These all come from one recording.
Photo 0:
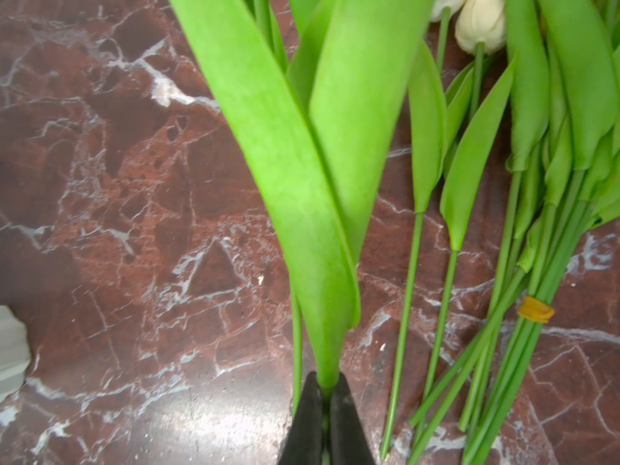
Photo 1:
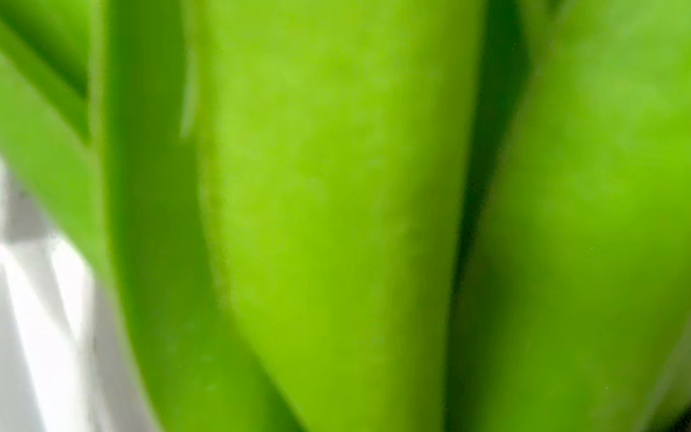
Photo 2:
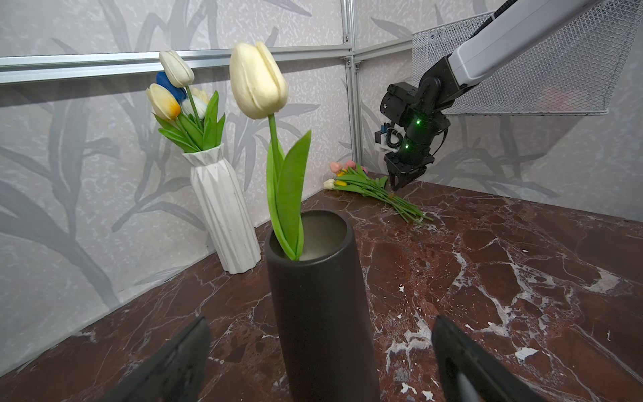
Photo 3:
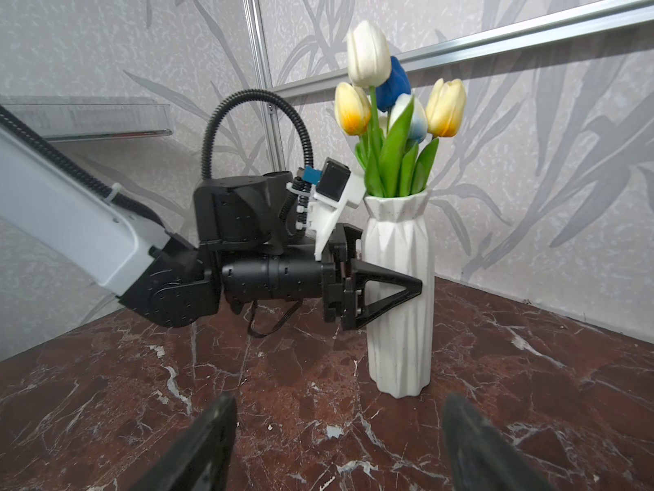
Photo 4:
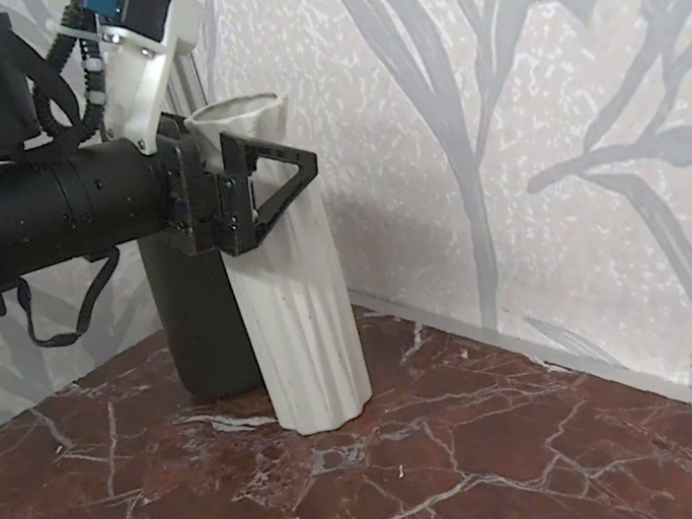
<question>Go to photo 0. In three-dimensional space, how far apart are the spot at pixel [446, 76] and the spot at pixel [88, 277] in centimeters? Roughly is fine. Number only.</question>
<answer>32</answer>
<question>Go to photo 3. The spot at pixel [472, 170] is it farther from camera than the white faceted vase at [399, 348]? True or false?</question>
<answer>true</answer>
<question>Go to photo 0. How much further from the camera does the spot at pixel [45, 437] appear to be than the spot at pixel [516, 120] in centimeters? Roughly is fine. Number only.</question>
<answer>8</answer>
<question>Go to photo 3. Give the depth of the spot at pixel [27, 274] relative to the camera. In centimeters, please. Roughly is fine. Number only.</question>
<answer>58</answer>
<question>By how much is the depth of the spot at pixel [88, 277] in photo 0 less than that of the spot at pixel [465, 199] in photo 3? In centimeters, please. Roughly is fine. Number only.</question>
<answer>30</answer>
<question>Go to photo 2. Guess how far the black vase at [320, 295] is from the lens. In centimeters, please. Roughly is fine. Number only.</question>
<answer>15</answer>
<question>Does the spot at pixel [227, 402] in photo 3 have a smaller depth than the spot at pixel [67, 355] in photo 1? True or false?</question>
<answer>true</answer>
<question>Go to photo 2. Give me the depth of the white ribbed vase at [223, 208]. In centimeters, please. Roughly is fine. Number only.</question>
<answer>41</answer>
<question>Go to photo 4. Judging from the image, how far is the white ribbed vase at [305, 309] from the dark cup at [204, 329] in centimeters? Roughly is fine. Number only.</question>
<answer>13</answer>
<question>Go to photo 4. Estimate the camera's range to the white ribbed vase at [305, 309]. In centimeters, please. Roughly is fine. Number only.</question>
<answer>51</answer>
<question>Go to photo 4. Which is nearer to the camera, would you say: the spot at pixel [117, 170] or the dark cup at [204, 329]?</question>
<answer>spot at pixel [117, 170]</answer>
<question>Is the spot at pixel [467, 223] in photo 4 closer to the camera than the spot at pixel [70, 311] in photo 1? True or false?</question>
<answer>false</answer>
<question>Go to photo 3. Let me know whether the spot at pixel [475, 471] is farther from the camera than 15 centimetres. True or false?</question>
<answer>false</answer>
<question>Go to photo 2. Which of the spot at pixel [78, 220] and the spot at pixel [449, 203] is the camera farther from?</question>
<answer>spot at pixel [449, 203]</answer>
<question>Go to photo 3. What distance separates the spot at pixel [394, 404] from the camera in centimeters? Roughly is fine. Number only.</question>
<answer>34</answer>
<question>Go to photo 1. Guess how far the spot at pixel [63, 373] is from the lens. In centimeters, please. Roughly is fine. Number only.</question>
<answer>15</answer>
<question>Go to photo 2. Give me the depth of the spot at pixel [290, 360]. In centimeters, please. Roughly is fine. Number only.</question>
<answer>19</answer>
